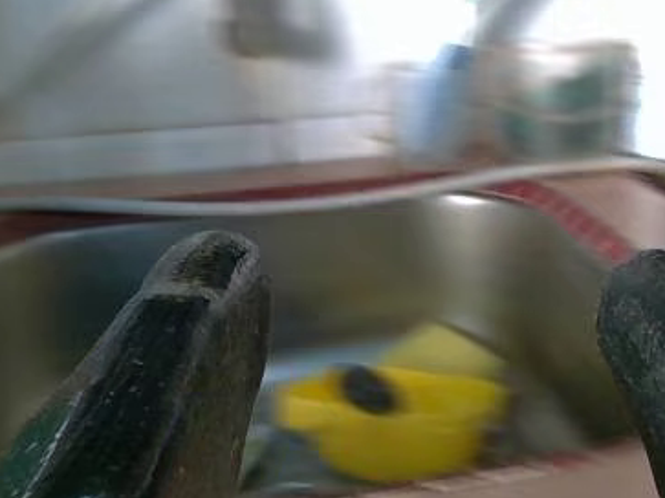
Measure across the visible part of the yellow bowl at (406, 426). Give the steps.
Real size ≈ 12.3 cm
Endpoints: (277, 413), (481, 435)
Size in the image = √((481 − 277)² + (435 − 413)²) = 205 px
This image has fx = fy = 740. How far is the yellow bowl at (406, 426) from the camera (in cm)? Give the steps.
Distance = focal length × real size / size in the image = 740 × 12.3 / 205 = 44.4 cm
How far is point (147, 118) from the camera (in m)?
0.579
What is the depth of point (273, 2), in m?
0.575
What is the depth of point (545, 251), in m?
0.510
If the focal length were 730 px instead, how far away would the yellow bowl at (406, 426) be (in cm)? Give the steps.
Distance = focal length × real size / size in the image = 730 × 12.3 / 205 = 43.8 cm
